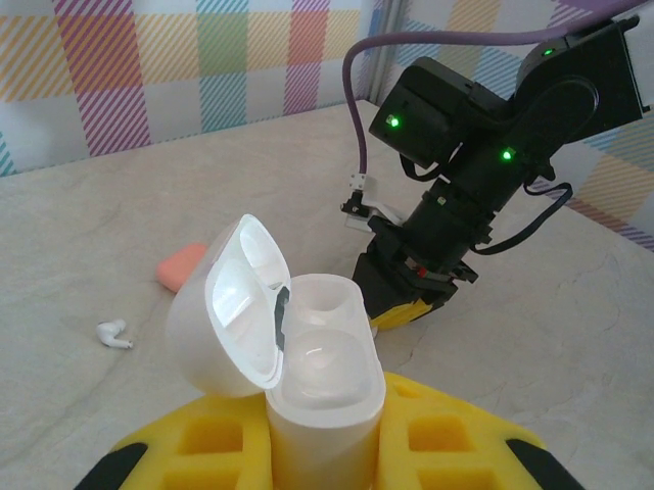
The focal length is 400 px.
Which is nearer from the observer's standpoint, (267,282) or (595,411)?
(267,282)

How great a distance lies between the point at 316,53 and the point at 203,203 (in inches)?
16.47

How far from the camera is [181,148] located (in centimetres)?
59.3

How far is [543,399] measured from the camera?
14.08 inches

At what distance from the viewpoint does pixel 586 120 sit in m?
0.24

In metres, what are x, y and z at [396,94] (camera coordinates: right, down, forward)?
(0.057, -0.115, 0.302)

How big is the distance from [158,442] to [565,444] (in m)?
0.38

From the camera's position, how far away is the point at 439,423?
68 millimetres

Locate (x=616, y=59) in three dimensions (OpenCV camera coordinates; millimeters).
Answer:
(171, -108, 230)

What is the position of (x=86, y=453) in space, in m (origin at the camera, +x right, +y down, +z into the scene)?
(-0.159, 0.140, 0.268)

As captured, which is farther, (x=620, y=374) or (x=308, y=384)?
(x=620, y=374)

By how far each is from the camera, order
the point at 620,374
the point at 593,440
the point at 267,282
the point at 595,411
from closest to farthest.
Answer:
the point at 267,282 < the point at 593,440 < the point at 595,411 < the point at 620,374

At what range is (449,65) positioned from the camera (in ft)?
2.58

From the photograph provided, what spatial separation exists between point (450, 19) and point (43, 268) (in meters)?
0.78

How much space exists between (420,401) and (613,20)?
29.1 centimetres

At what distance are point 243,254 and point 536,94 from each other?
25.1 centimetres

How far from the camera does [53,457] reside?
0.863 feet

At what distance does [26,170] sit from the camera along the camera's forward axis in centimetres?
50.8

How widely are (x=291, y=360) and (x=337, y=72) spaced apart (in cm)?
83.2

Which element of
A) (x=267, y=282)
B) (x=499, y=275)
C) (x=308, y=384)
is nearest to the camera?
(x=308, y=384)

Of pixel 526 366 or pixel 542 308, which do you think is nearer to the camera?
pixel 526 366

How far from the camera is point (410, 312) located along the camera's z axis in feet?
1.20

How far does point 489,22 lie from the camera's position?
706 mm
